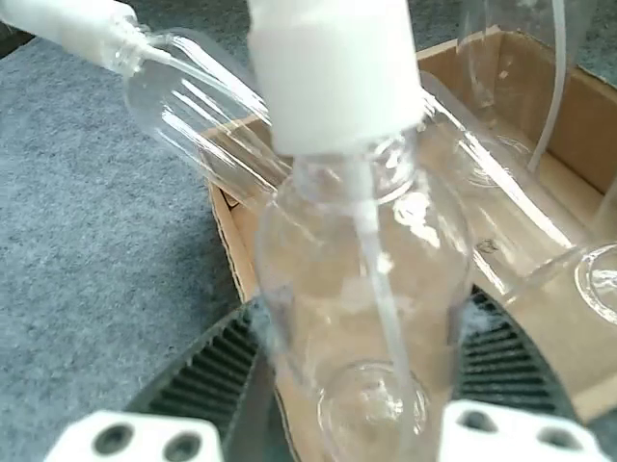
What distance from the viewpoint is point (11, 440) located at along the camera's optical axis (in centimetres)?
15.9

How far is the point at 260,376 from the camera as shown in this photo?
10.6cm

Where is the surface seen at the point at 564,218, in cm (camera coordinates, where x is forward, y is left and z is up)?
(18.5, -10.9, 0.5)

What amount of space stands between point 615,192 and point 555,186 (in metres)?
0.023

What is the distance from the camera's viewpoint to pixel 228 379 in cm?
9.7

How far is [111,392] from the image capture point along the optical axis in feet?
0.544

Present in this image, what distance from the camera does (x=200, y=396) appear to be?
0.090 meters

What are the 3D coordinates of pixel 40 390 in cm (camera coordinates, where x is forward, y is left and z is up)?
(17.0, 10.4, -6.3)

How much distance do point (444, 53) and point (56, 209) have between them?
0.715ft

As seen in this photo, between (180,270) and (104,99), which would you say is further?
(104,99)

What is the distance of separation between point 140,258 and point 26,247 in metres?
0.065

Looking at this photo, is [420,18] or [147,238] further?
[420,18]

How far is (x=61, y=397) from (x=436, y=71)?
0.220 m

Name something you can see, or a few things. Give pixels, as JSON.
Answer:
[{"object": "clear bottle", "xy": [362, 250]}]

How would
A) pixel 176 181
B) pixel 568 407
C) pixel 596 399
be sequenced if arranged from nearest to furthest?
1. pixel 568 407
2. pixel 596 399
3. pixel 176 181

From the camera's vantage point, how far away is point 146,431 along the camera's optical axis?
0.075m

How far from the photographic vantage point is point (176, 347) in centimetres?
17.4

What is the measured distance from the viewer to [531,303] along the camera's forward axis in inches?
6.49
